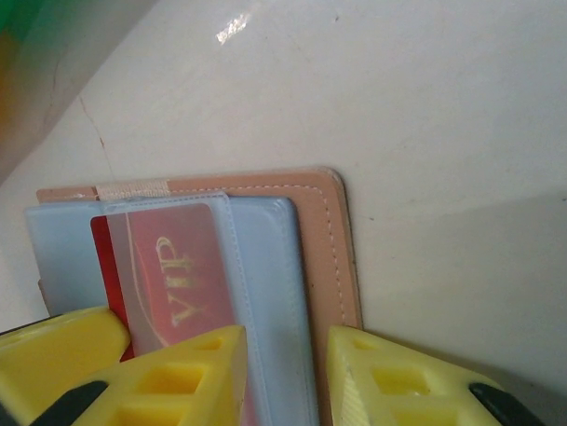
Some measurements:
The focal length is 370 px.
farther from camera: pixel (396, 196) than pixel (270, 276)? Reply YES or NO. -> NO.
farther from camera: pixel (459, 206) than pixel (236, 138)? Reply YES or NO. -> NO.
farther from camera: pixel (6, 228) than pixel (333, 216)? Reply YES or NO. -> YES.
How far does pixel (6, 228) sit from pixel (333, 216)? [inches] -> 9.5
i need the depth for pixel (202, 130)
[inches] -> 4.1
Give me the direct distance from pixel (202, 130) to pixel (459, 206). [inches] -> 2.7
